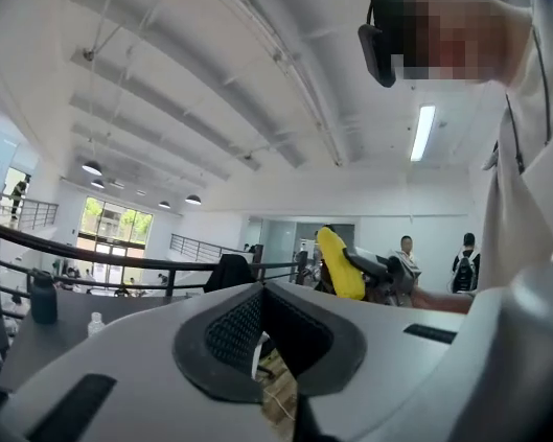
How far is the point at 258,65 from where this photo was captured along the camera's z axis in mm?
1445

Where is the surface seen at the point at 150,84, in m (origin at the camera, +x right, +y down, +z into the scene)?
(-1.929, -2.076, 1.452)

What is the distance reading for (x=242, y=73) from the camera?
1564 mm

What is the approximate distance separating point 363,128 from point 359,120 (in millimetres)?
195

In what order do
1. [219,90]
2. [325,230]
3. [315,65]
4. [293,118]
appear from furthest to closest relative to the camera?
[293,118] → [219,90] → [315,65] → [325,230]

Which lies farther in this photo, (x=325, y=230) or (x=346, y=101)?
(x=346, y=101)

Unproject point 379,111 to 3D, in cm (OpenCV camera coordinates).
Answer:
(163.8, -165.1, 187.5)

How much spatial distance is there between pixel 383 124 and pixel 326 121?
0.998 m

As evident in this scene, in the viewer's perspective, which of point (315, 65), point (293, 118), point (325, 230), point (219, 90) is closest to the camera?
point (325, 230)

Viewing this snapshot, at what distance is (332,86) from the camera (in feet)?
5.415

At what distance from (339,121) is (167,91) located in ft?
9.399

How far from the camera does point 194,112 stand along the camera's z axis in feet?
7.204

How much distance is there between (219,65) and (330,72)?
4.805 ft

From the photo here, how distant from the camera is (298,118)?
2339 millimetres

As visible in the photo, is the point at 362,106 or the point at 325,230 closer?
the point at 325,230

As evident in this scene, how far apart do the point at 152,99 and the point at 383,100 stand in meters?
3.631

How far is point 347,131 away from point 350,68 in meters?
1.160

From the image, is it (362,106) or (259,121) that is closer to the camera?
(362,106)

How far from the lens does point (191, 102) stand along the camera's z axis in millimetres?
1982

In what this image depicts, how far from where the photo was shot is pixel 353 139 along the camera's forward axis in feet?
8.516

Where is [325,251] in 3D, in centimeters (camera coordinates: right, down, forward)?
(9.1, 5.7, 28.8)

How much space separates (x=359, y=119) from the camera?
212.9 centimetres

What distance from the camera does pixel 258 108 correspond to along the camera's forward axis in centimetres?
218.2
